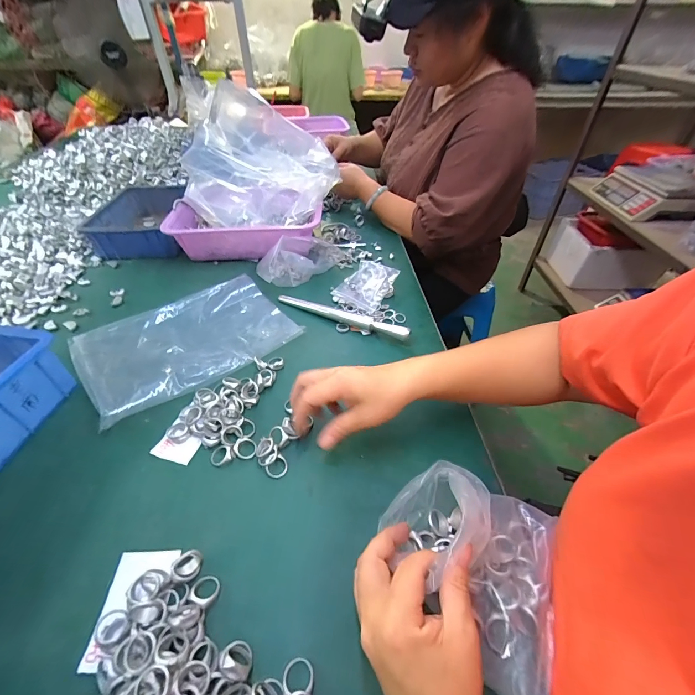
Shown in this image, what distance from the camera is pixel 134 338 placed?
1.695 feet

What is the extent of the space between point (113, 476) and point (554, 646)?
42.9 centimetres

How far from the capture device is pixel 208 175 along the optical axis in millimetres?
654

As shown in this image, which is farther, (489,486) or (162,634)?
(489,486)

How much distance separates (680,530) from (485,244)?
2.581 ft

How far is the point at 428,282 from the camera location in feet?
2.912

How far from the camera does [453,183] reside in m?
0.654

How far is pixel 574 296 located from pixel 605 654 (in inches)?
59.09

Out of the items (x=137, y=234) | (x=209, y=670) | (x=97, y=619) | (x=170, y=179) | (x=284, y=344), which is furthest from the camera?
(x=170, y=179)

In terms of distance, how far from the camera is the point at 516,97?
58.8cm

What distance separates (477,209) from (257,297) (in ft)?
1.559

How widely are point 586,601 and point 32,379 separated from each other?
0.573 metres

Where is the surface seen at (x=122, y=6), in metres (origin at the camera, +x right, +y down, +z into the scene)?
(-0.860, -1.302, 1.265)

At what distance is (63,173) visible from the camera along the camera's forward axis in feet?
3.123

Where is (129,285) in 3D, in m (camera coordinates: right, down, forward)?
(-0.416, -0.118, 0.632)

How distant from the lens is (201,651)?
25.1 cm

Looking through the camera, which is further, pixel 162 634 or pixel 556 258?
pixel 556 258

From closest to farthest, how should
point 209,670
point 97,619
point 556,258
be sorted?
point 209,670, point 97,619, point 556,258

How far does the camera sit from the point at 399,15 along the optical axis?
60.2cm

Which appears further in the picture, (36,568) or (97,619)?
(36,568)

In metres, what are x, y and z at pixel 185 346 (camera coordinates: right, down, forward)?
(-0.247, -0.001, 0.507)

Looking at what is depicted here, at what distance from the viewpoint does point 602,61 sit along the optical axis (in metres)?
1.756

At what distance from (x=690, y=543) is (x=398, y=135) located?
2.961 feet
